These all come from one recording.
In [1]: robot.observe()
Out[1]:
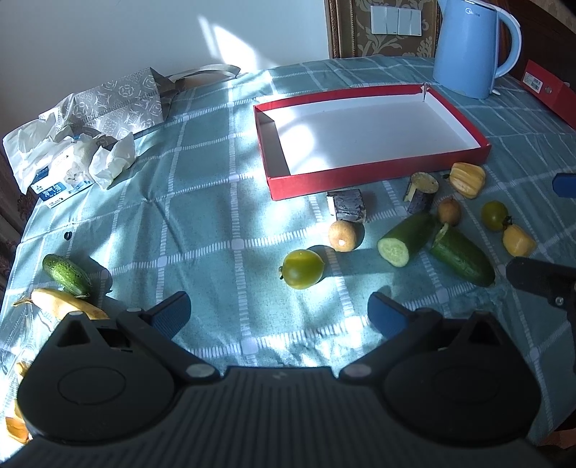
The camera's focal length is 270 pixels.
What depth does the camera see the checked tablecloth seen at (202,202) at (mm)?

316

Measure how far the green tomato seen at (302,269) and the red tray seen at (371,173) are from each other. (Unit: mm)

140

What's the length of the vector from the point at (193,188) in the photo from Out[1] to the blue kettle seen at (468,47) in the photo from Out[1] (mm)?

594

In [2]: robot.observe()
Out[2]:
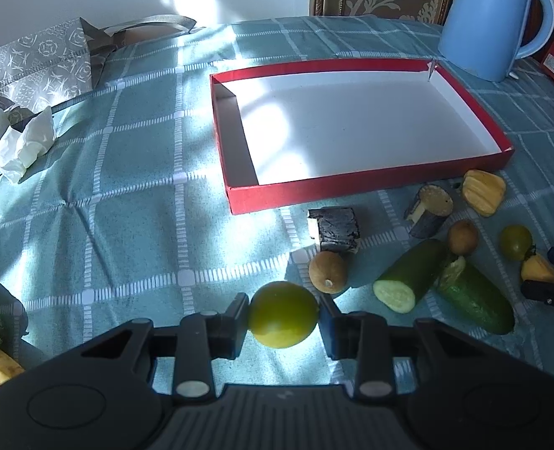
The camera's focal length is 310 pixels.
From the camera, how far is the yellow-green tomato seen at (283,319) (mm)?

137

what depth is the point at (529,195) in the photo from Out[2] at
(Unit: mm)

279

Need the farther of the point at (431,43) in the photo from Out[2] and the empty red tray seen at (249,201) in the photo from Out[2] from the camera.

point at (431,43) in the photo from Out[2]

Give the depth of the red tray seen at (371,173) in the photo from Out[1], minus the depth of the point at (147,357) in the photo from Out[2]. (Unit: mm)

202

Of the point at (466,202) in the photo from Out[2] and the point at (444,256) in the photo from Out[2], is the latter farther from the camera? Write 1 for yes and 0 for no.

0

